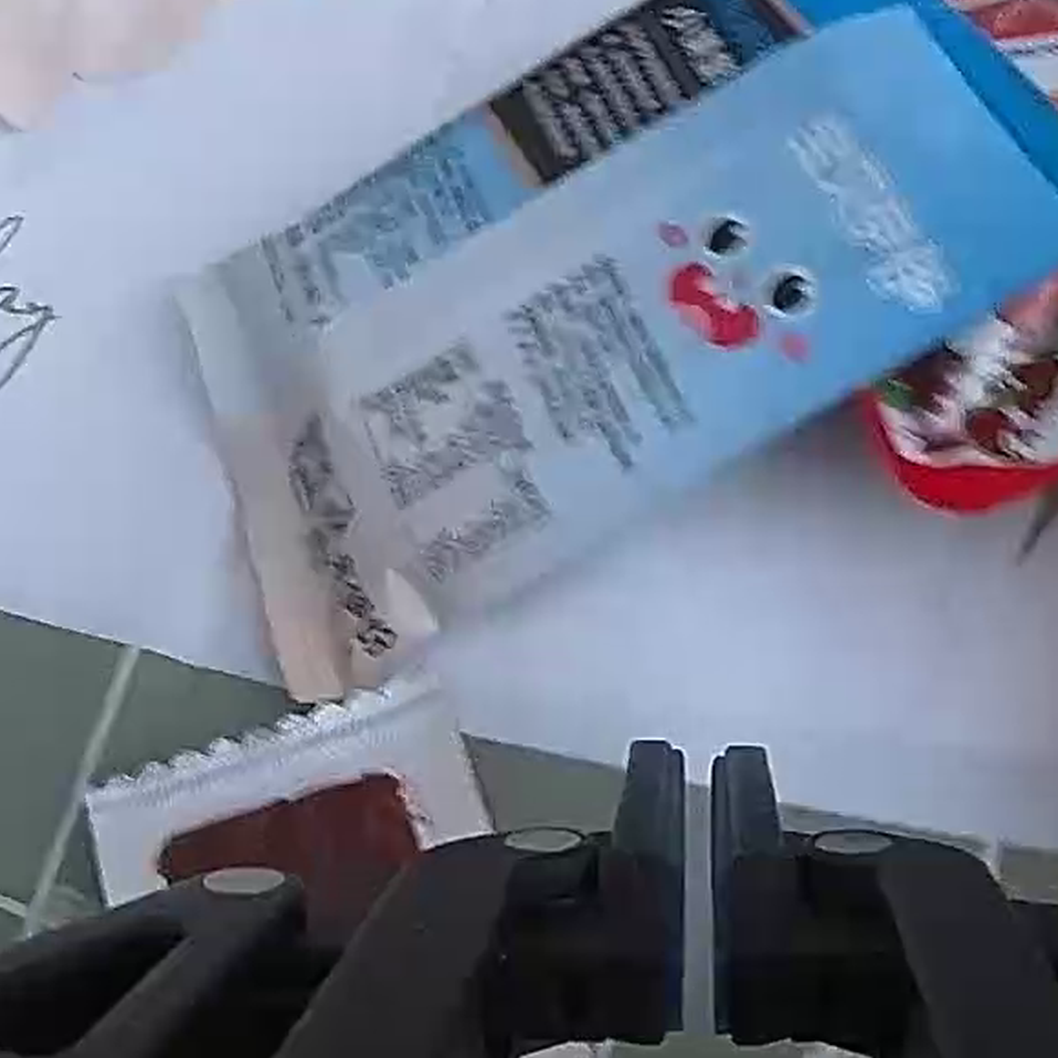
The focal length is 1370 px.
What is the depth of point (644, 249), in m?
0.210
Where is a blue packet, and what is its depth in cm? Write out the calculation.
Location: (470, 366)
Endpoints: (240, 498), (998, 49)
Apparent size = √((998 − 240)² + (498 − 49)²) = 881 px
Physical size ≈ 14.9 cm
Distance = focal length × physical size / apparent size = 1370 × 14.9 / 881 = 23.2 cm
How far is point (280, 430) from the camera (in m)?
0.232
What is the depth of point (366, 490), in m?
0.213
